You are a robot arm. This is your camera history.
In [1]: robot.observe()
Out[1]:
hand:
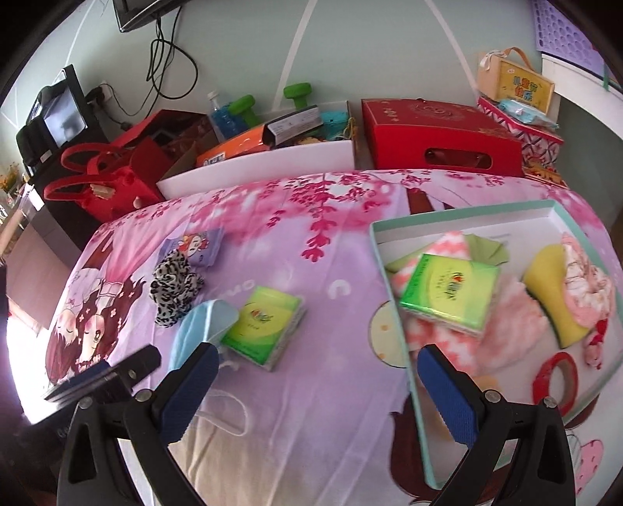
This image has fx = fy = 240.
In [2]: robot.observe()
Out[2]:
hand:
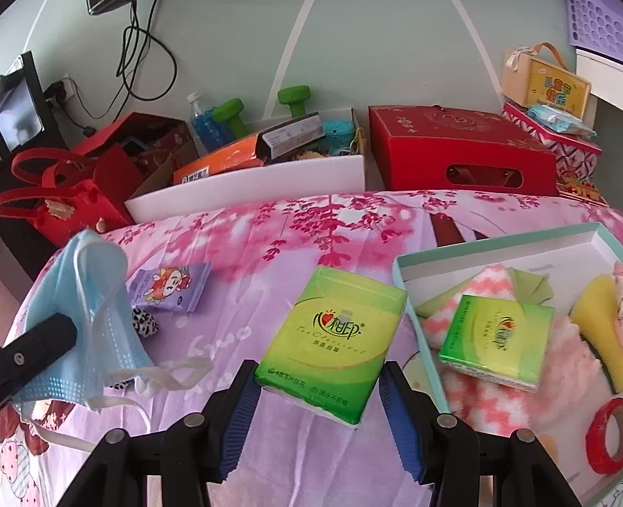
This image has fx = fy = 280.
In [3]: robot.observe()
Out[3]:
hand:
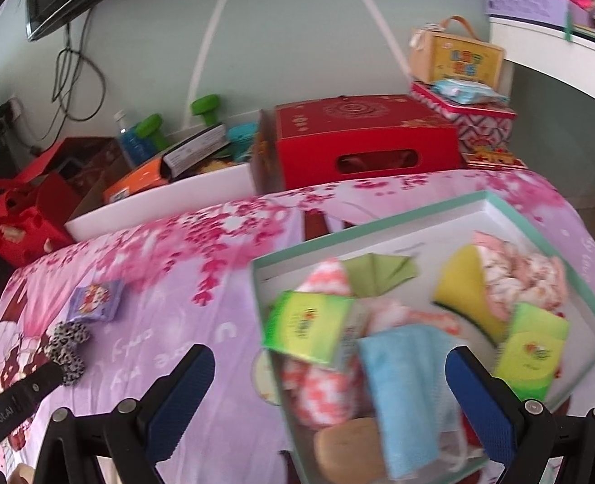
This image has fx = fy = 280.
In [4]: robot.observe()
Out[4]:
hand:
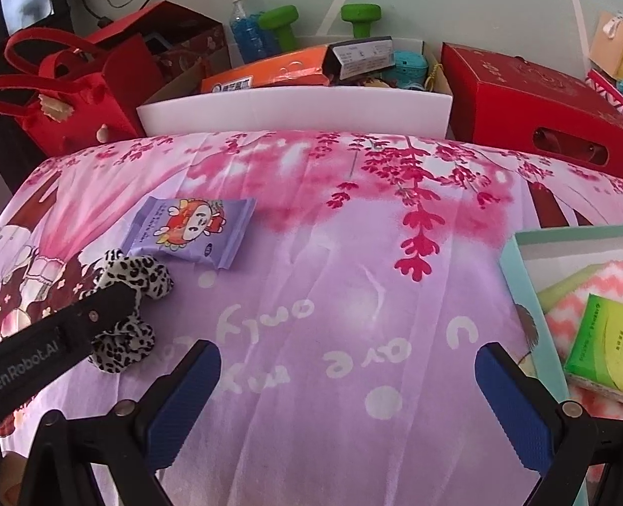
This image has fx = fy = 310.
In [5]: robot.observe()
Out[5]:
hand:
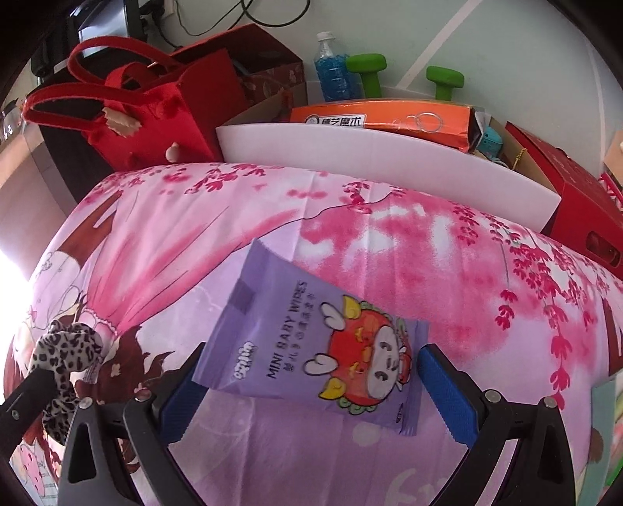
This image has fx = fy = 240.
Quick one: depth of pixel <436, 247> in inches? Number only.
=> 6.0
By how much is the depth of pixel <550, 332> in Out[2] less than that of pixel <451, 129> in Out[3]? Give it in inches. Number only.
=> 12.6
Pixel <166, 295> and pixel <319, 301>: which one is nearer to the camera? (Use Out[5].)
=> pixel <319, 301>
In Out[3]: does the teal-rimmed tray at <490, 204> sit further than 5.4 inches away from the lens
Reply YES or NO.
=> YES.
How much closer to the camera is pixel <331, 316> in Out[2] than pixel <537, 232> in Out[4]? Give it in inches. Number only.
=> 1.8
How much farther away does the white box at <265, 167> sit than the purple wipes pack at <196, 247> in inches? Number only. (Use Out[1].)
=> 4.3
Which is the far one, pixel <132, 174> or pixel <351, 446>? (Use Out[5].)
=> pixel <132, 174>
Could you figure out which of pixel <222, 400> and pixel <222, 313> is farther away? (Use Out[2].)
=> pixel <222, 313>
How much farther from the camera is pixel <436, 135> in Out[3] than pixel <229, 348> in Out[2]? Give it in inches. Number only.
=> 8.6
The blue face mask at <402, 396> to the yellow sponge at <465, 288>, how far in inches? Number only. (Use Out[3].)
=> 4.2
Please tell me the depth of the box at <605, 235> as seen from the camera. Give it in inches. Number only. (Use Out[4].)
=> 6.2
